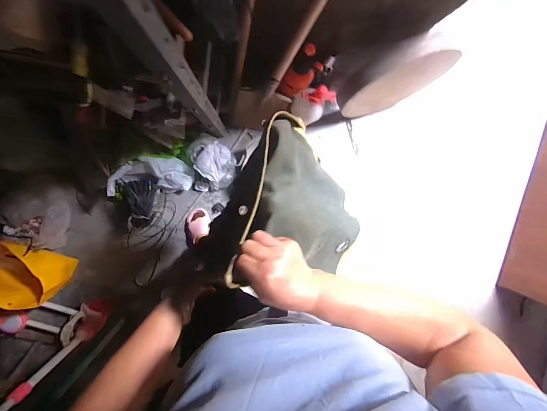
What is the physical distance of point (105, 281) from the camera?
127.0 centimetres

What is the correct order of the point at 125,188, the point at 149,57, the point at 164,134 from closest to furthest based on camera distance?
the point at 149,57, the point at 164,134, the point at 125,188

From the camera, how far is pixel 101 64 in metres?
0.46

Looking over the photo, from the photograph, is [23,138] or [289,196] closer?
[289,196]

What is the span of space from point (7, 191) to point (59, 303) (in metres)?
0.52

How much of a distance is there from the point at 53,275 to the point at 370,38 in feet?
4.70

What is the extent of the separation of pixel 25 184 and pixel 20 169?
2.57 inches

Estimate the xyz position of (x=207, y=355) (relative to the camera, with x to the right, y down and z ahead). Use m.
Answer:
(-0.069, 0.158, 0.278)

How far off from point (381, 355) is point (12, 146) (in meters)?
1.39

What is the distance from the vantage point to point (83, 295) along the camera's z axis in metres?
1.23

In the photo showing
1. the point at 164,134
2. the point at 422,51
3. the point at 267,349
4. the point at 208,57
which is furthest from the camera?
the point at 164,134

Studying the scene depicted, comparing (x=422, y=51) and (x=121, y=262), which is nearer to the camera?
(x=422, y=51)

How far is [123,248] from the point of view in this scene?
4.176 feet

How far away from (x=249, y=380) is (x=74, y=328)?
1275 mm

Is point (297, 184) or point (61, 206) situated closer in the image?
point (297, 184)

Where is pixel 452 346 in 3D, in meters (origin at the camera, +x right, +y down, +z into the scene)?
(0.203, 0.159, 0.296)

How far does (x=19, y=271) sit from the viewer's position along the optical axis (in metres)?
1.09

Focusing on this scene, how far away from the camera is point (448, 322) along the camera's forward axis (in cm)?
31.1

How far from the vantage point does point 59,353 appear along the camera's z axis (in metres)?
1.00

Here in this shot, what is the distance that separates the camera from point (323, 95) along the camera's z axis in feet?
3.09

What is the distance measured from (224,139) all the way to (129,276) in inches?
32.35

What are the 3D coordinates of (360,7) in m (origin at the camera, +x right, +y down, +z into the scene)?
(0.246, -0.557, 0.741)

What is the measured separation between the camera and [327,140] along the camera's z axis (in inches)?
50.44
